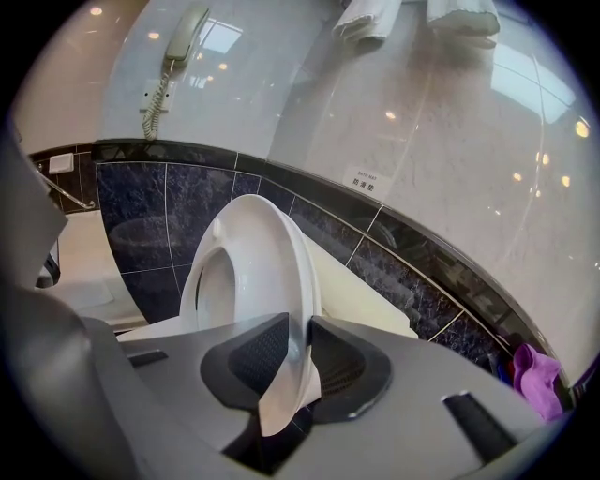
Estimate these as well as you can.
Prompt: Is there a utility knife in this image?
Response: no

